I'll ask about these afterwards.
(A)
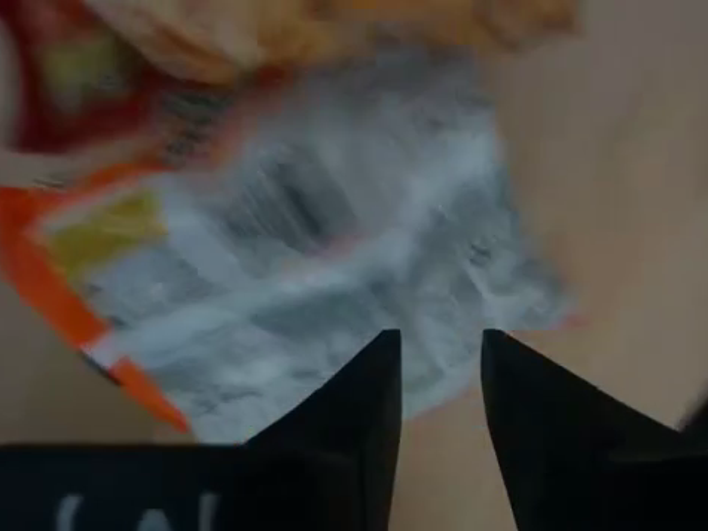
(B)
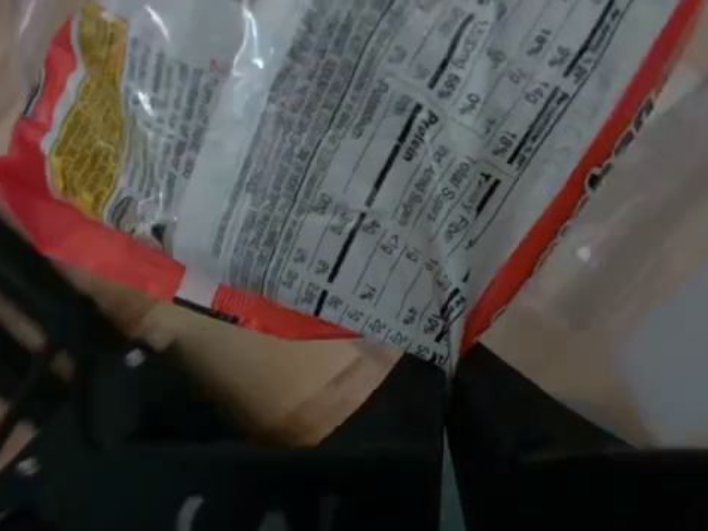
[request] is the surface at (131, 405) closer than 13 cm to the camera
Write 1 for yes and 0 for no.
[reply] 0
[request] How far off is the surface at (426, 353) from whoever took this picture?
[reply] 8.6 cm
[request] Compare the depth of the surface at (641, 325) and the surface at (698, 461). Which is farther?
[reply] the surface at (641, 325)
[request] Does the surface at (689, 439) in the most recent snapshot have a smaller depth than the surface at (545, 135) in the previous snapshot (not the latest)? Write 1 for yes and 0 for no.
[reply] 0
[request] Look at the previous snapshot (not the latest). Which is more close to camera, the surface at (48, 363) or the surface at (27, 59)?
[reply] the surface at (27, 59)
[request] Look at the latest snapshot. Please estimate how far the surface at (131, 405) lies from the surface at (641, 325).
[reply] 26.6 cm
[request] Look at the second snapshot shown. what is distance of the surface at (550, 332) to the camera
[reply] 23.2 cm
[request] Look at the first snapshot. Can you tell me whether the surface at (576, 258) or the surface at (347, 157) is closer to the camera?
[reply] the surface at (347, 157)
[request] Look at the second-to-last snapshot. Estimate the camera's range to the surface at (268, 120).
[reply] 12.1 cm
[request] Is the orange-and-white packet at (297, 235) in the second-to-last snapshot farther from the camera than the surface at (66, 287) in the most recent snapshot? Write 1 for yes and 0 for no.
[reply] 0
